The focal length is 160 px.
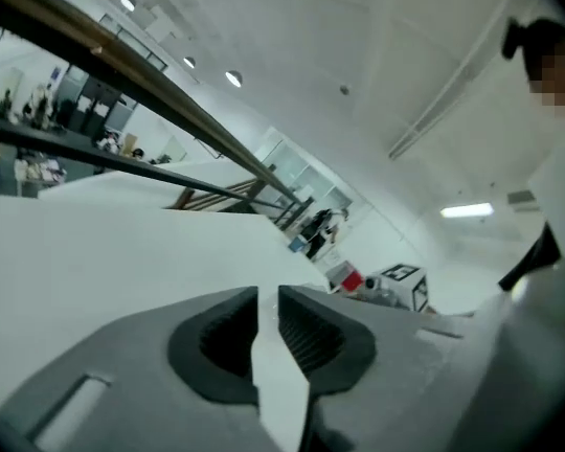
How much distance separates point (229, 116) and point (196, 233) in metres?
5.67

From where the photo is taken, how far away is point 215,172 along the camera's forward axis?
279.5 cm

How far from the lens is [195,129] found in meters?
0.34

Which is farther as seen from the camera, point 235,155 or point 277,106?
point 277,106

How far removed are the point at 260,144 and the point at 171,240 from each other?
5.02m

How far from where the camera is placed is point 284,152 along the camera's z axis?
200.26 inches

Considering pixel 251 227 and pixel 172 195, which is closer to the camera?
pixel 251 227

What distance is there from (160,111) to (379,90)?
3.76 meters

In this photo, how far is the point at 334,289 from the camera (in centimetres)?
327.8

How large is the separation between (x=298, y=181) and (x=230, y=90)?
153.08 inches

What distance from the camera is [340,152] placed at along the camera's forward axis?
3.81 meters

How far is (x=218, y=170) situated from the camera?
285.7 cm

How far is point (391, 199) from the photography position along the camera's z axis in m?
3.70

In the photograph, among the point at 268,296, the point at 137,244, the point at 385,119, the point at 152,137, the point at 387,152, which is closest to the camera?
the point at 137,244

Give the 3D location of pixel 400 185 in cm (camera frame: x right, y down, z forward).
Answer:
(314.3, -100.0, 362.3)

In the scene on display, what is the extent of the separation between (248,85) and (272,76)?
81.6cm

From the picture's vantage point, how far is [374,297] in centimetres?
22.7

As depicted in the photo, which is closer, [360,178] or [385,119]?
[385,119]

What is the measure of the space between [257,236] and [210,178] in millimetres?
2574

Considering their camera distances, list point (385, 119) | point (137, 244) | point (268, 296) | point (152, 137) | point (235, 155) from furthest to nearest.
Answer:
point (152, 137) > point (385, 119) > point (235, 155) > point (268, 296) > point (137, 244)

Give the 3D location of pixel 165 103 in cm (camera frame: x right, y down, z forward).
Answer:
(-25.0, -26.4, 22.8)

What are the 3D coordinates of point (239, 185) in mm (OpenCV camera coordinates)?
(-1113, -1034, 3856)

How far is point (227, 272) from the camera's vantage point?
1.269 ft
